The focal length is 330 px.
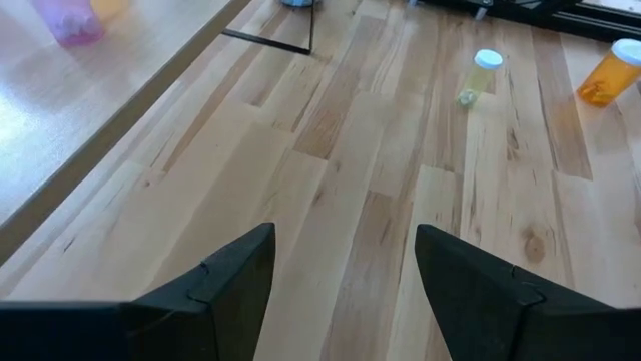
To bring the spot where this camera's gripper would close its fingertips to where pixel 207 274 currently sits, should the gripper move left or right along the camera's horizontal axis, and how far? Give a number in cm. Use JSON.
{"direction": "left", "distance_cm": 3.4}

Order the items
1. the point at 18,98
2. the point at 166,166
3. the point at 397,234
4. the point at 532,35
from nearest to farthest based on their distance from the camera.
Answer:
the point at 18,98, the point at 397,234, the point at 166,166, the point at 532,35

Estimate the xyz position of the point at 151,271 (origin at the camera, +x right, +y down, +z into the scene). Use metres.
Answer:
(-0.129, 0.066, 0.243)

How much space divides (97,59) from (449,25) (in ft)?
1.57

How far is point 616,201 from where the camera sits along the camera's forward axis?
0.32 m

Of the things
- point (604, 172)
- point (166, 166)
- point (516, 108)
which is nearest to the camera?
point (166, 166)

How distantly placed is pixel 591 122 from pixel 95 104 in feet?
1.58

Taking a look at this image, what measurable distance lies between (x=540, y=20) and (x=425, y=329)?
51.4 cm

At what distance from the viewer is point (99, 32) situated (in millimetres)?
168

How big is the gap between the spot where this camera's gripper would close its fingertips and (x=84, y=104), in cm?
12.7

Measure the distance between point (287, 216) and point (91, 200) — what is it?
0.17 meters

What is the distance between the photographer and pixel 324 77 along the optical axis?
0.39m

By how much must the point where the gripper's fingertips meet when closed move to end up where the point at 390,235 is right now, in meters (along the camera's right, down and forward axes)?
(0.047, 0.025, 0.166)

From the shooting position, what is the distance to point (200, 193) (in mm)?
285

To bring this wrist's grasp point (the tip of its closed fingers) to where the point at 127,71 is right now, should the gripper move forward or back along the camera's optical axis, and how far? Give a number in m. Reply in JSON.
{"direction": "forward", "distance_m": 0.043}

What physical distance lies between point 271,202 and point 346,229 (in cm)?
6.9

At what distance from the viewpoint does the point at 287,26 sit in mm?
450

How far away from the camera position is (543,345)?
0.06 metres

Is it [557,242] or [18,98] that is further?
[557,242]

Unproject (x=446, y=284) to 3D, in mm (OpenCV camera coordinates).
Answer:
(33, 27, 87)

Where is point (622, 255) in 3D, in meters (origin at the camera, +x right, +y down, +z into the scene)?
(0.262, 0.063, 0.281)

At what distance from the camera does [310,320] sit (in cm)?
23.2

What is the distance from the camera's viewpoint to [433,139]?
0.34 meters

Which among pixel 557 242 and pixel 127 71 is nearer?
pixel 127 71

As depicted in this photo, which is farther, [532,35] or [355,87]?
[532,35]

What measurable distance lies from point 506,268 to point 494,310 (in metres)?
0.01

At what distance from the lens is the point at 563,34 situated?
1.630ft
